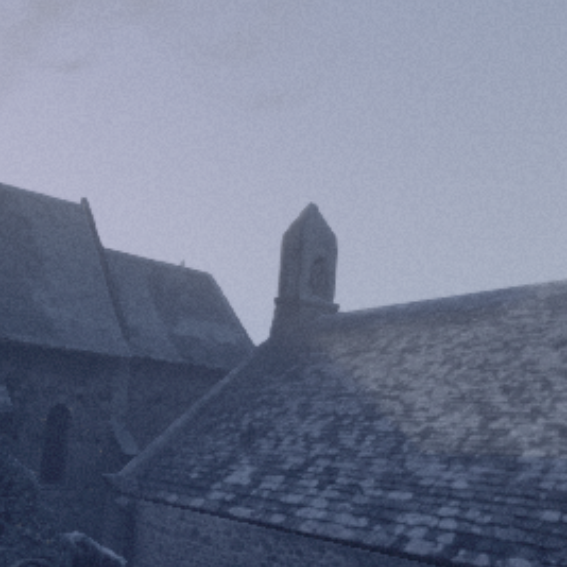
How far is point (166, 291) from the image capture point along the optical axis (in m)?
27.2

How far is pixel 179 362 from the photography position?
23.6 meters

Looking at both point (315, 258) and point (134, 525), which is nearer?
point (134, 525)

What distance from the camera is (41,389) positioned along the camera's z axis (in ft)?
66.3

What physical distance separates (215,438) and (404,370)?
5.73 metres

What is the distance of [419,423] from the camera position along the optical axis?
15.3m

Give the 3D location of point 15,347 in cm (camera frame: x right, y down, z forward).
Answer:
(-820, 193, 1989)

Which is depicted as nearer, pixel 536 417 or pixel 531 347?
pixel 536 417

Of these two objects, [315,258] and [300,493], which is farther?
[315,258]

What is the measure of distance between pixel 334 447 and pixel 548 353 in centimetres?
499

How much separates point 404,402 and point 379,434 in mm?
1163

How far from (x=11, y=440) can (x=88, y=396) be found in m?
2.95

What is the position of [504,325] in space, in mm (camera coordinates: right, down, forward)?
(5272, 1214, 17778)

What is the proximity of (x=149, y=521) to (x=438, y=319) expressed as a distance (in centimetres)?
985

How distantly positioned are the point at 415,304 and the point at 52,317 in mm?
11299

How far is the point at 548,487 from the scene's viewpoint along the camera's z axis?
38.8 feet

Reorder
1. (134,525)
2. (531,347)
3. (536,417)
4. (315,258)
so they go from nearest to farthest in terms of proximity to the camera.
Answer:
(536,417) < (531,347) < (134,525) < (315,258)

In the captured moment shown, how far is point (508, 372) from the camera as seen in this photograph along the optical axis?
51.3 feet

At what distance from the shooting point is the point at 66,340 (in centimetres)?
2089

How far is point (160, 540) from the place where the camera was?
17680 millimetres

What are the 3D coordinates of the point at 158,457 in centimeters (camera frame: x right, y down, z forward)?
(-389, 542, 2024)

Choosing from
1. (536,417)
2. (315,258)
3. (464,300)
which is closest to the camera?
(536,417)

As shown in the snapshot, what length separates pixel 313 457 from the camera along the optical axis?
16082mm
